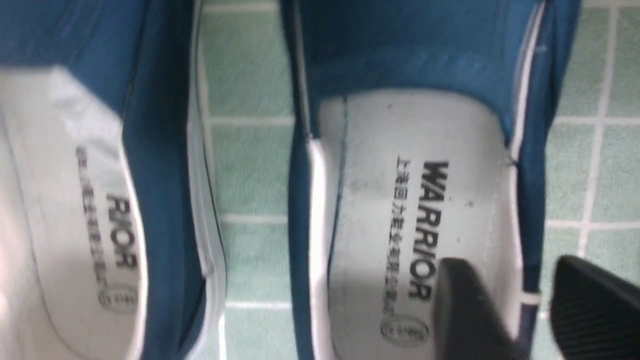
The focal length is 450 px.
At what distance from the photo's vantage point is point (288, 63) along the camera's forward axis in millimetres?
172

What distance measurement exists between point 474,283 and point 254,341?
0.14m

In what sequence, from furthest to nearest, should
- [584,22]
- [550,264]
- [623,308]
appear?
[550,264], [584,22], [623,308]

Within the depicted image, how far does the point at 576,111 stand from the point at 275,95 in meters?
0.11

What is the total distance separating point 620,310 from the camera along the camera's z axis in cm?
8.7

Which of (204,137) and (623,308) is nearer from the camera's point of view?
(623,308)

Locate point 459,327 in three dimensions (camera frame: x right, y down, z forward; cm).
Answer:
(2.5, 2.7, 8.7)

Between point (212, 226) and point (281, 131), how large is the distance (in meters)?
0.05

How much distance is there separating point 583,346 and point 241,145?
134 mm

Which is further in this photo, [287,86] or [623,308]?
[287,86]

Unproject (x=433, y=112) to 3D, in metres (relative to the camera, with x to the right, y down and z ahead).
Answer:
(0.038, -0.028, 0.167)

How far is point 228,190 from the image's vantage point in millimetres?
188

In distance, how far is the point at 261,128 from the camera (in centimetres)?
18.0

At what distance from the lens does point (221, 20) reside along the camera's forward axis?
6.71 inches

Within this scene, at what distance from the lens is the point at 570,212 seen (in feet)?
0.60

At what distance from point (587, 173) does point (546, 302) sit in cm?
5.7

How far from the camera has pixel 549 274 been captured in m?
0.19

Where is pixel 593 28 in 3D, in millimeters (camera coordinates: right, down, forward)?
(94, -57, 162)

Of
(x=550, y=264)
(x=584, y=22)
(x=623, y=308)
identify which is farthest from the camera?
(x=550, y=264)

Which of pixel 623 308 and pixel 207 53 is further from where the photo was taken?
pixel 207 53

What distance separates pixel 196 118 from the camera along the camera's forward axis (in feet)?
0.58

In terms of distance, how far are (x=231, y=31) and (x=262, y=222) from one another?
0.08 meters

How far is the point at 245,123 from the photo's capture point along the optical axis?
180 millimetres
